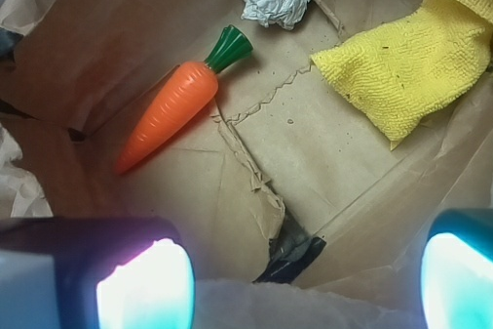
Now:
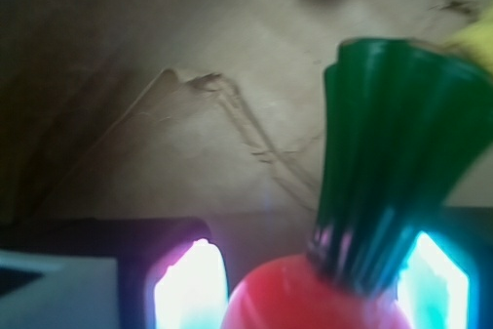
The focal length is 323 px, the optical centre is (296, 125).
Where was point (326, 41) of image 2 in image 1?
[266, 61]
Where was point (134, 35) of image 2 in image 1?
[163, 47]
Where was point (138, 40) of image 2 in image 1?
[165, 49]
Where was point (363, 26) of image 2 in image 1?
[288, 54]
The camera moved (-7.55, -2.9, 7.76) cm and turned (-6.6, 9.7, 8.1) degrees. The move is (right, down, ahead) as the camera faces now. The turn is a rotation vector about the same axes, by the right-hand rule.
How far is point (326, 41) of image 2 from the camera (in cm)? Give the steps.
In image 1: (266, 61)
Lens distortion: small
With the camera's turn undone = (266, 61) rotated by (6.6, -9.7, -8.1) degrees = (196, 28)
Disparity in x = 196 - 326 = -130 px
Pixels from centre = 196 - 296 = -100 px
Depth = (focal length * move right - pixels from centre * move ahead) / disparity = (323 * (-7.55) - (-100) * 7.76) / (-130) = (-2438.65 - (-776)) / (-130) = -1662.65 / (-130) = 12.8 cm
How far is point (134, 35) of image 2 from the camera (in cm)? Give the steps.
In image 1: (163, 47)
Lens distortion: small
With the camera's turn undone = (163, 47) rotated by (6.6, -9.7, -8.1) degrees = (73, 23)
Disparity in x = 73 - 134 = -61 px
Pixels from centre = 73 - 296 = -223 px
Depth = (focal length * move right - pixels from centre * move ahead) / disparity = (323 * (-7.55) - (-223) * 7.76) / (-61) = (-2438.65 - (-1730.48)) / (-61) = -708.17 / (-61) = 11.6 cm
